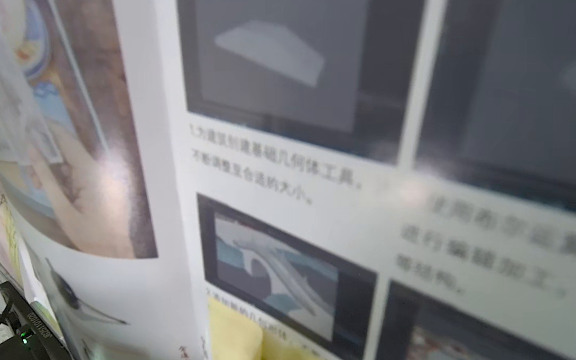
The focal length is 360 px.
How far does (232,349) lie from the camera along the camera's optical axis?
0.325 feet

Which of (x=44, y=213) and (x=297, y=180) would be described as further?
(x=44, y=213)

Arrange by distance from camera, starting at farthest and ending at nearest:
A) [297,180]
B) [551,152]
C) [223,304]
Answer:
1. [223,304]
2. [297,180]
3. [551,152]

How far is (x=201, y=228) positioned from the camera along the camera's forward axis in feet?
0.29

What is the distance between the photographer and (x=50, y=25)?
74mm

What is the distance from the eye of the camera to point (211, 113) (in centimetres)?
7.2

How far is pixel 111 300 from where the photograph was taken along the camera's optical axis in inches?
4.35

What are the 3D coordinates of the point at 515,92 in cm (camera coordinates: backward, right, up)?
(-4.5, 2.7, 0.9)

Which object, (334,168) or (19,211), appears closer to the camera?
(334,168)

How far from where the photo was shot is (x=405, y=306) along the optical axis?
0.205 feet

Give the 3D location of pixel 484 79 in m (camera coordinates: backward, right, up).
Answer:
(-0.046, 0.024, 0.011)

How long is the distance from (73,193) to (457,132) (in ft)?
0.31

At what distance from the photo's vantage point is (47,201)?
0.10 m

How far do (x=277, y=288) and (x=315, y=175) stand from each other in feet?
0.10

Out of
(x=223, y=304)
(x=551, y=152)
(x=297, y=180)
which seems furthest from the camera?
(x=223, y=304)

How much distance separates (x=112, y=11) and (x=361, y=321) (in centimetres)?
7.5

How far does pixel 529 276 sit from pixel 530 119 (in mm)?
20

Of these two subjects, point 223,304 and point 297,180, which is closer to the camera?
point 297,180

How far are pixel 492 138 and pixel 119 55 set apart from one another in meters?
0.07

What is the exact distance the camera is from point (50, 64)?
0.255 feet

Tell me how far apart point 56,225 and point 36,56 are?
0.05 m

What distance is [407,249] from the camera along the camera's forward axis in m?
0.06

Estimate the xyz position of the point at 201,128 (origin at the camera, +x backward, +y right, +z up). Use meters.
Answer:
(-0.076, -0.019, 0.010)
